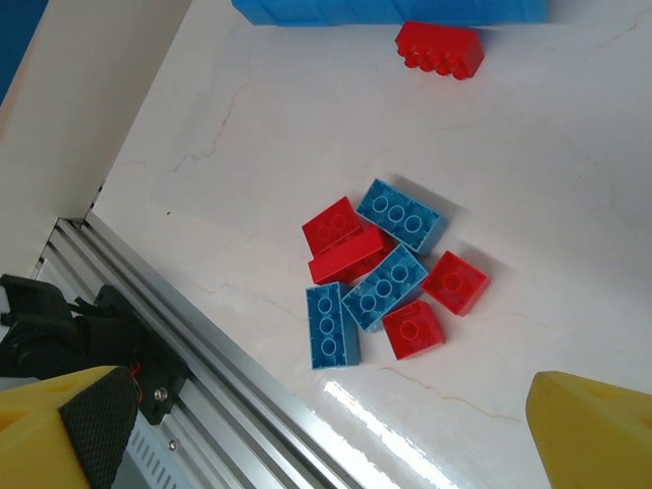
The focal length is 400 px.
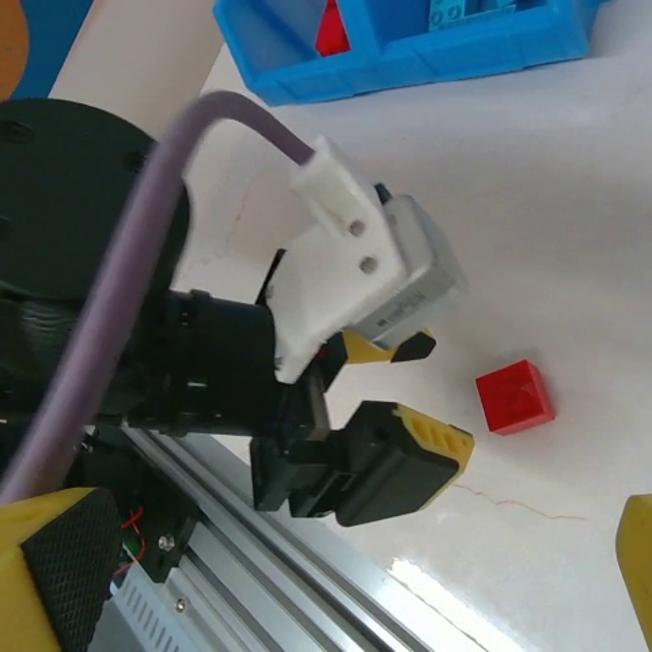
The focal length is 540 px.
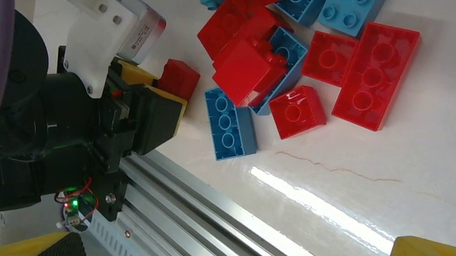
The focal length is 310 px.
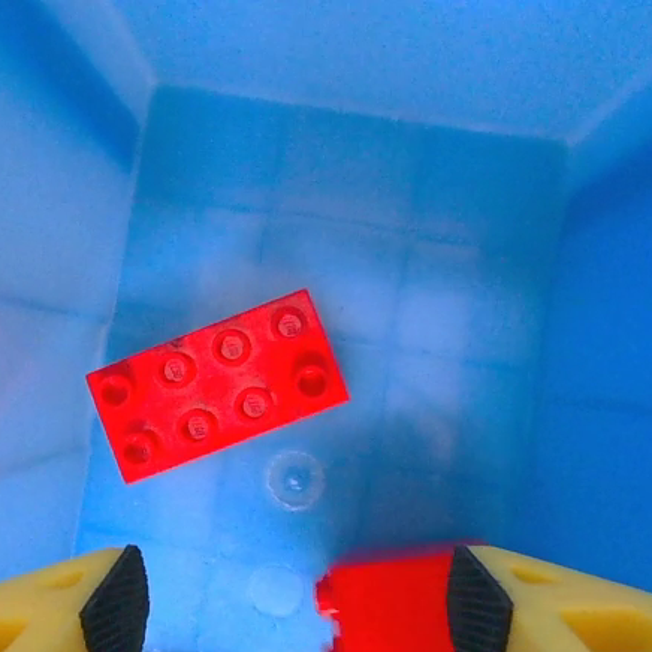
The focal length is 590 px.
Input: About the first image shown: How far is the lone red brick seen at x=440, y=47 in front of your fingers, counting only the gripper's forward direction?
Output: 10.6 inches
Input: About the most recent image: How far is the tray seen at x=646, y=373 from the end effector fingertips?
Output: 3.1 inches
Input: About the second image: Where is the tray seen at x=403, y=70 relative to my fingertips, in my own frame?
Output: right: 1.1 inches, up: 2.6 inches, forward: 14.5 inches
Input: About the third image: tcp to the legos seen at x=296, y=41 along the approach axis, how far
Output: 6.5 inches
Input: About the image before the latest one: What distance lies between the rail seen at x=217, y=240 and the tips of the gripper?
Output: 9.1 inches
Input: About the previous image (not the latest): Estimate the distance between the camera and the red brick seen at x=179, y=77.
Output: 11.9 inches
